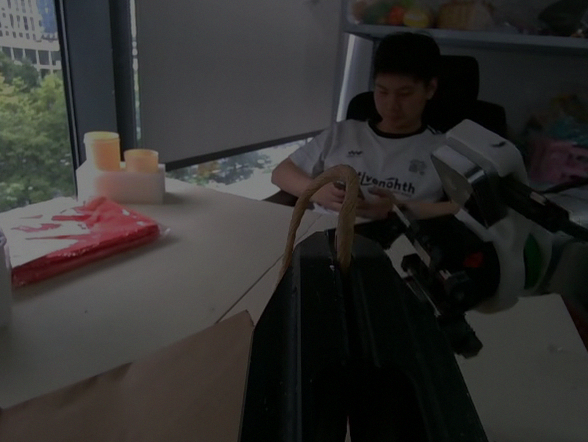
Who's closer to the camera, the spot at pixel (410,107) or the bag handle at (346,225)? bag handle at (346,225)
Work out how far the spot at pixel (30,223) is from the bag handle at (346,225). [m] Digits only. 0.579
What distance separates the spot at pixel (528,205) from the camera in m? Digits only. 0.209
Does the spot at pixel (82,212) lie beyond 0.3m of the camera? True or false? true
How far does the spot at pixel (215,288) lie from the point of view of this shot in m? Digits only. 0.482
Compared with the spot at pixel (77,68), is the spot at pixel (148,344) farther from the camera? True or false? false
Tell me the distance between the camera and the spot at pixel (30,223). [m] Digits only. 0.526
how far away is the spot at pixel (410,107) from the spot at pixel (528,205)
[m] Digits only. 0.885
